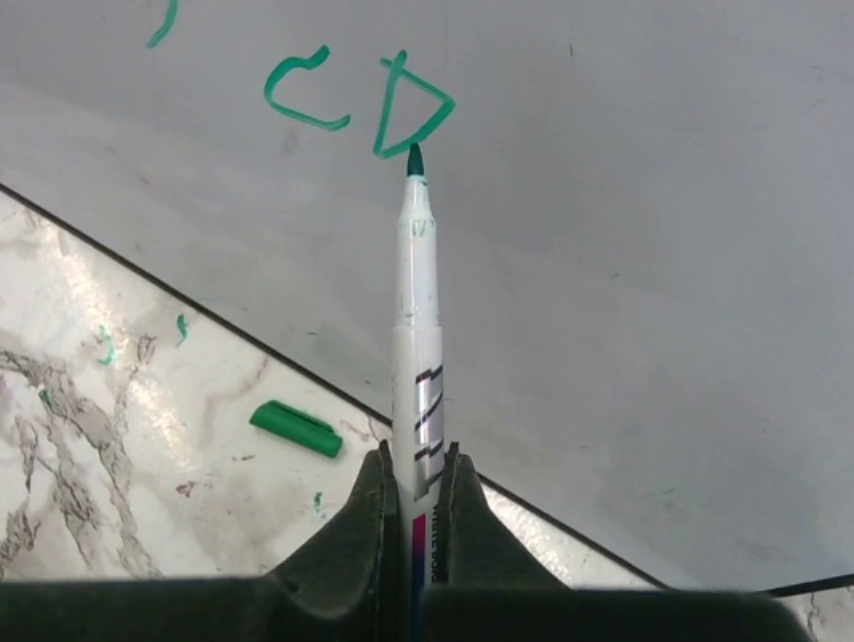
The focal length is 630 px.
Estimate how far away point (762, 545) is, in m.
0.238
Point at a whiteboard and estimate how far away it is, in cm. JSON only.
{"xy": [696, 200], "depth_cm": 13.9}
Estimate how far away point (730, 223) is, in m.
0.139
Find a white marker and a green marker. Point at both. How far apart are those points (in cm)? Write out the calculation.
White marker: at (419, 452), depth ≈ 12.0 cm
Green marker: at (274, 417), depth ≈ 28.7 cm
Difference across the image ≈ 7.6 cm
Depth difference = 28.7 − 12.0 = 16.7 cm
Distance = √(difference across the image² + depth difference²) = √(7.6² + 16.7²) = 18.3 cm
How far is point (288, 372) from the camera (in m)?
0.299
